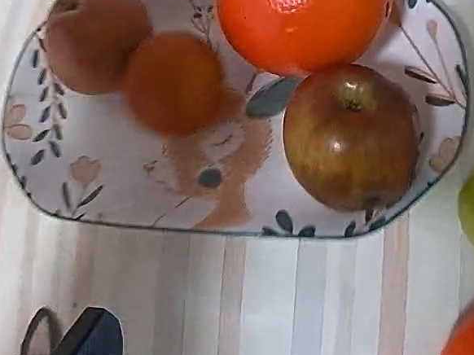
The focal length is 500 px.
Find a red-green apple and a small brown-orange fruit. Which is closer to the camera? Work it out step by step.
Red-green apple: at (353, 138), depth ≈ 20.7 cm
Small brown-orange fruit: at (173, 82), depth ≈ 24.0 cm
Comparison: 20.7 < 24.0
Answer: red-green apple
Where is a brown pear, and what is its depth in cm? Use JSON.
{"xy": [96, 39], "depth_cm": 24.5}
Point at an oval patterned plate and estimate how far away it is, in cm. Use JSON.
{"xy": [44, 184], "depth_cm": 27.1}
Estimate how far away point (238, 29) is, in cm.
23.2
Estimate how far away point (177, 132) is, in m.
0.26
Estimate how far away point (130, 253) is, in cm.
27.7
